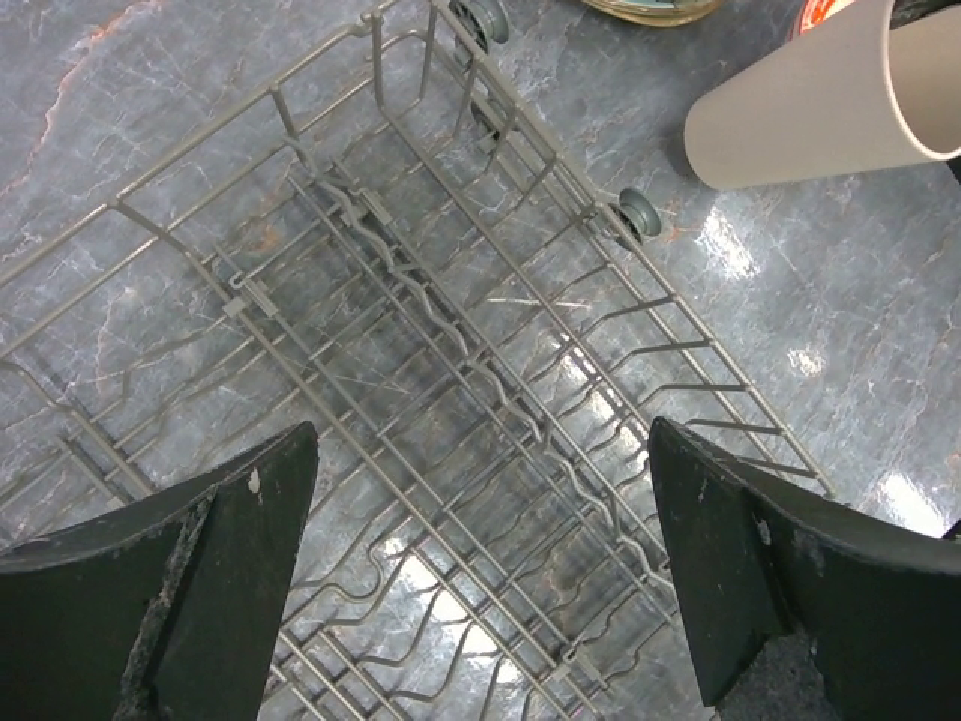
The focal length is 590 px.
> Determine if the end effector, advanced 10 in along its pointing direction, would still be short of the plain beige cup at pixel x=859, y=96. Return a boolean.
false
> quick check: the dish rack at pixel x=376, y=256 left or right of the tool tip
left
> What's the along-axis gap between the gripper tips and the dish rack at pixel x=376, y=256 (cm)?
19.7 cm
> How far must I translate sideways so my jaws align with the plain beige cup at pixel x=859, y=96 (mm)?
right: 167 mm
